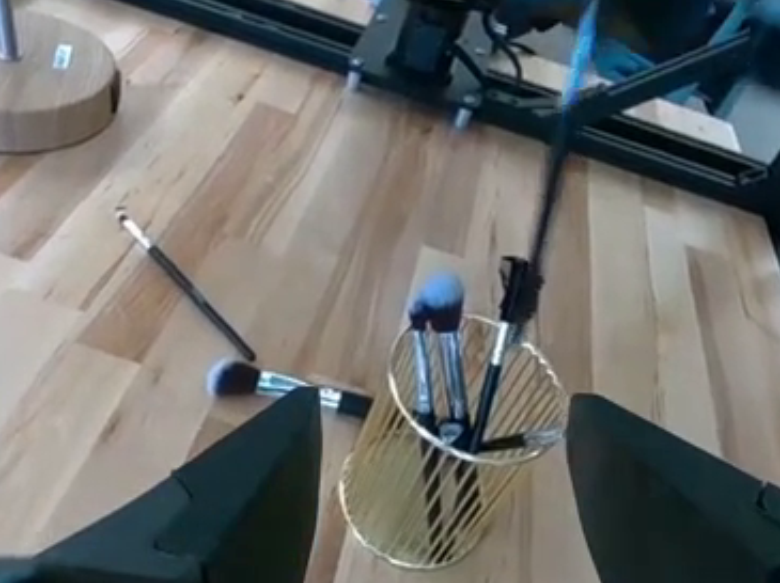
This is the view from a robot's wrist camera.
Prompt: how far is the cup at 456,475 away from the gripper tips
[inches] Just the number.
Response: 7.3

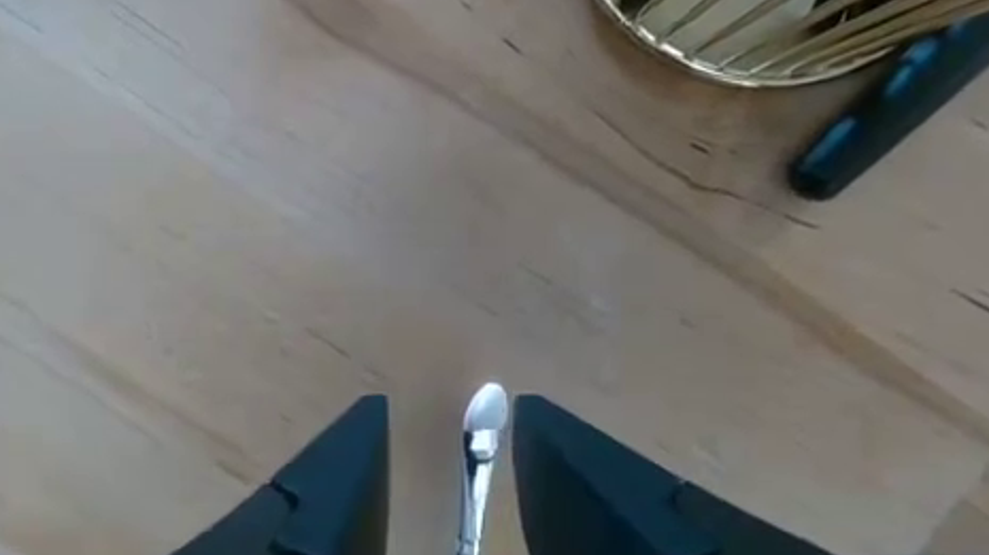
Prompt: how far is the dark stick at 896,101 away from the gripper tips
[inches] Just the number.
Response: 3.6

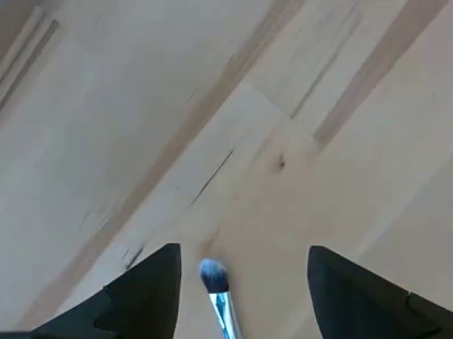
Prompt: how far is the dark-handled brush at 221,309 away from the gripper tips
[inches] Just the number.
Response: 1.8

